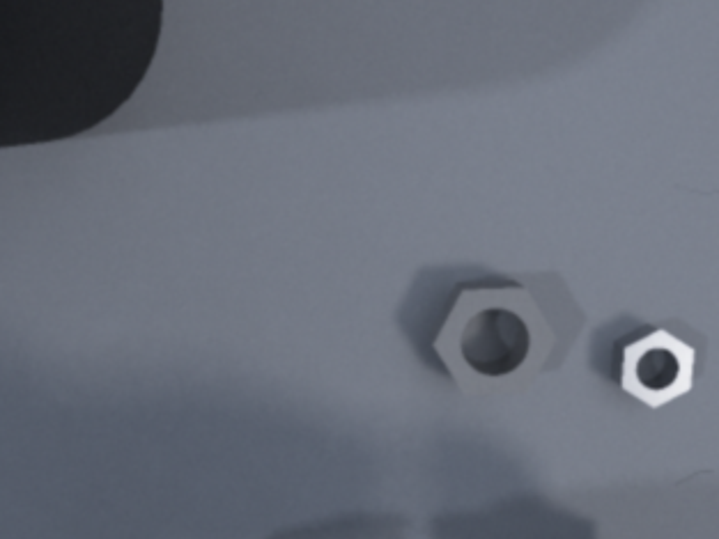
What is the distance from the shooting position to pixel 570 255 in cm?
13.5

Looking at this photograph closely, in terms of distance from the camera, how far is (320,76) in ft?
0.431

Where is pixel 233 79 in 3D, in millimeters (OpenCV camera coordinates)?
(-23, -34, 132)

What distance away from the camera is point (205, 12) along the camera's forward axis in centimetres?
13.0

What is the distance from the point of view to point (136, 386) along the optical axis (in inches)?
5.45

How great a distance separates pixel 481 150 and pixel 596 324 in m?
0.040

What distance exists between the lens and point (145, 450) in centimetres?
14.0

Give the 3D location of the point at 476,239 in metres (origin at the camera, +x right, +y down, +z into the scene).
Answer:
(0.022, -0.006, 0.135)

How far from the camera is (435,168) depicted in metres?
0.133

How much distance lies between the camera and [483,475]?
0.140 metres

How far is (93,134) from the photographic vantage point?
13.3 centimetres
